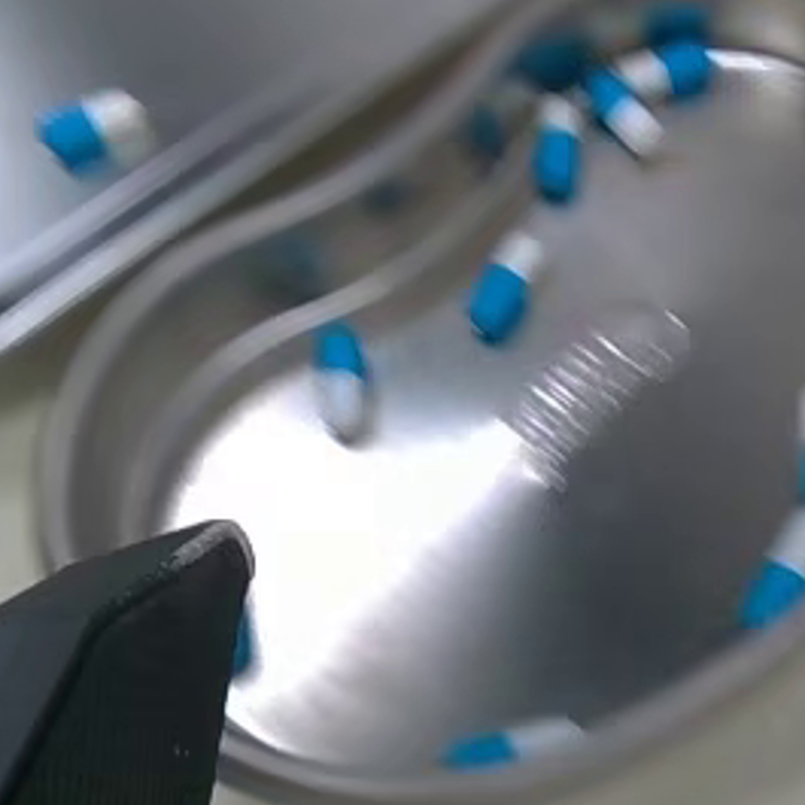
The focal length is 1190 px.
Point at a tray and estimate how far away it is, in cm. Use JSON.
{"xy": [545, 530], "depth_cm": 19.3}
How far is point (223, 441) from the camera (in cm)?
20.2
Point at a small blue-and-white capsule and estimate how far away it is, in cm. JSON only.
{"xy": [98, 132], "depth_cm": 23.1}
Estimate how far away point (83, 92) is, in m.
0.24
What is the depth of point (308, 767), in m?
0.15
